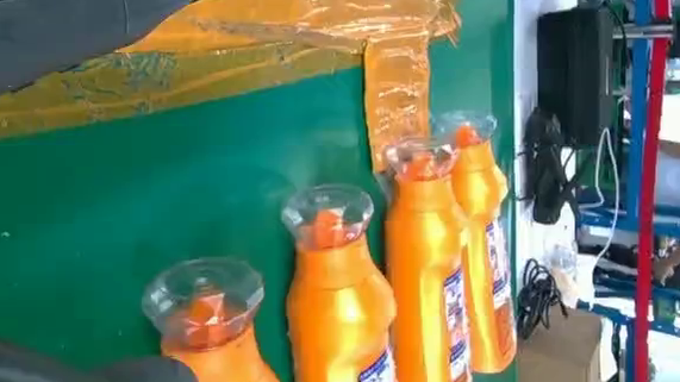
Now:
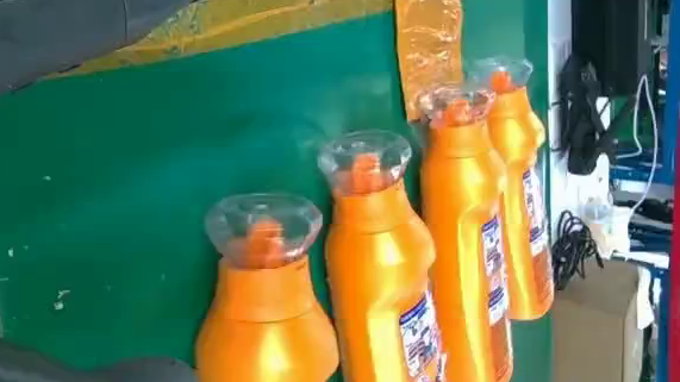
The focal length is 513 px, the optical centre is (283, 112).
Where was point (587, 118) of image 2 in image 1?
[552, 168]
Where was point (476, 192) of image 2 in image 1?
[439, 246]
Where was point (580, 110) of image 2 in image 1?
[545, 160]
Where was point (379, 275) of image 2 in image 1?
[339, 331]
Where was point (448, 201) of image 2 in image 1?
[410, 255]
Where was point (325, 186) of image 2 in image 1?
[288, 239]
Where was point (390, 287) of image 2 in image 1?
[349, 344]
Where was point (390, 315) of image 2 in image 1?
[349, 373]
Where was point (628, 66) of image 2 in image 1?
[590, 119]
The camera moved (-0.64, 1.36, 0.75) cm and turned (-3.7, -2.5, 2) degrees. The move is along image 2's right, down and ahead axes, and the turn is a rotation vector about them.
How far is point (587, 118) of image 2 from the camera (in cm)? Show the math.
Match in image 1: (552, 168)
Lens distortion: small
Without the rotation = (552, 168) rotated by (3.7, 2.5, -2) degrees = (581, 126)
Parallax in y = 126 − 118 = 8 px, too small to triangulate
Depth by eye ≈ 80.3 cm
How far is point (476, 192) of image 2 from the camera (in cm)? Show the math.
Match in image 1: (439, 246)
Lens distortion: small
Without the rotation = (439, 246) rotated by (3.7, 2.5, -2) degrees = (465, 207)
Parallax in y = 207 − 192 = 15 px
Pixels from centre = 207 − 112 = 95 px
Depth = (focal length × move down − pixels from centre × move ahead) ÷ parallax = (513 × 1.36 − 95 × 0.75) ÷ 15 = (697.68 − 71.25) ÷ 15 = 626.43 ÷ 15 = 41.8 cm
